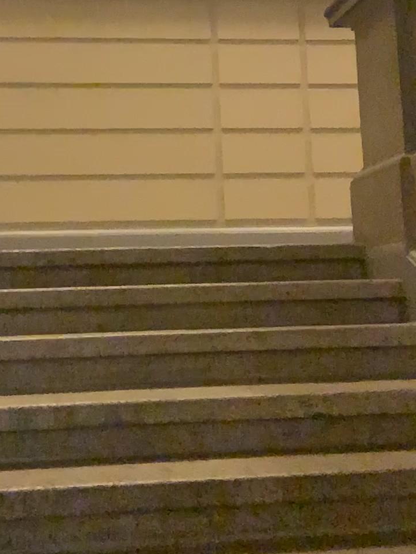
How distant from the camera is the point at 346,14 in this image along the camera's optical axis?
3.59 m

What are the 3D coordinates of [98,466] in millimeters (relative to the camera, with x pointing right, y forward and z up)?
(-257, 2225, -441)

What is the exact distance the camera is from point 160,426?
2.46 meters

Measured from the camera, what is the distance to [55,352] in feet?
9.15

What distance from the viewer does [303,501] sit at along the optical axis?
2.20 meters

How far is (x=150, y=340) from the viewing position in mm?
2944

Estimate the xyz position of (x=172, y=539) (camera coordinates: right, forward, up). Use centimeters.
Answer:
(-8, 207, -56)

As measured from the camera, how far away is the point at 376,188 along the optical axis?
3.42m

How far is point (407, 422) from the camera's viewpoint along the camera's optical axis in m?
2.55

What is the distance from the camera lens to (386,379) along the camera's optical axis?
2.85m

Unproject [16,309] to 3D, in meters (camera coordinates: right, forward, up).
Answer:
(-0.63, 3.07, -0.11)

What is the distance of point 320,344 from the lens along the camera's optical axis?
3.00 metres
